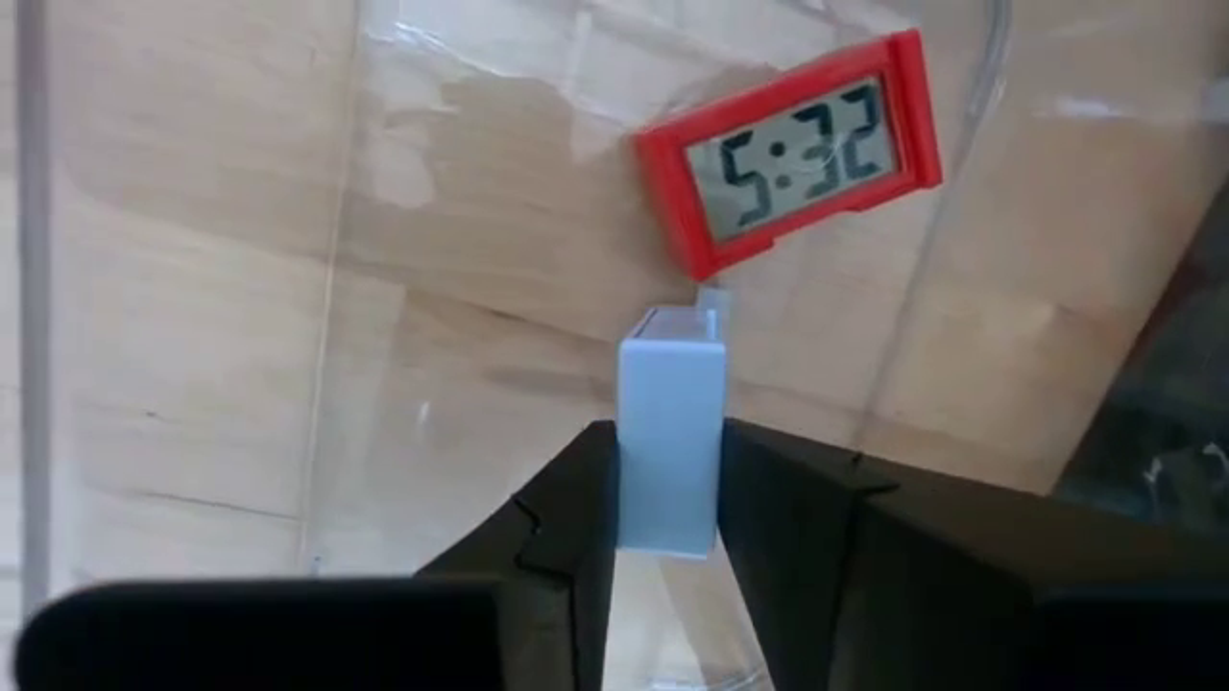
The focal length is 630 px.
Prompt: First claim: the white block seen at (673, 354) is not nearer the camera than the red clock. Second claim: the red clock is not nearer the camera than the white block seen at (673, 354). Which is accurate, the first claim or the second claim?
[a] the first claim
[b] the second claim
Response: [b]

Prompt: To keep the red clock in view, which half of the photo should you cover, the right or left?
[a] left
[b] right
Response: [a]

